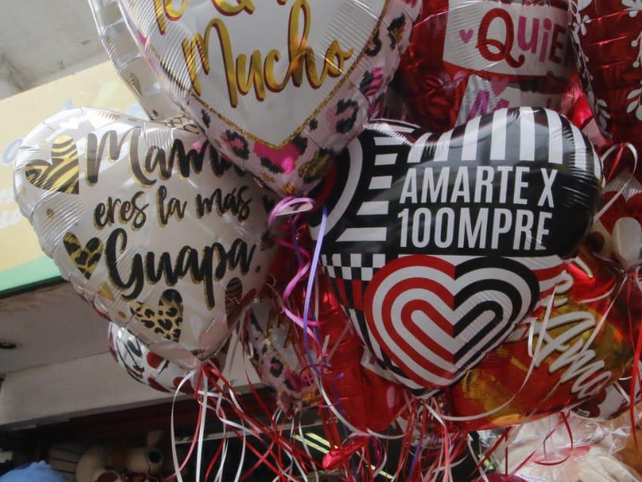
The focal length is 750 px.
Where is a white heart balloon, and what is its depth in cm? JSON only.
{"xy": [145, 226], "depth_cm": 101.6}
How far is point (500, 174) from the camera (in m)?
0.88
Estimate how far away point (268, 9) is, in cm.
90.0
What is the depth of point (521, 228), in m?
0.87
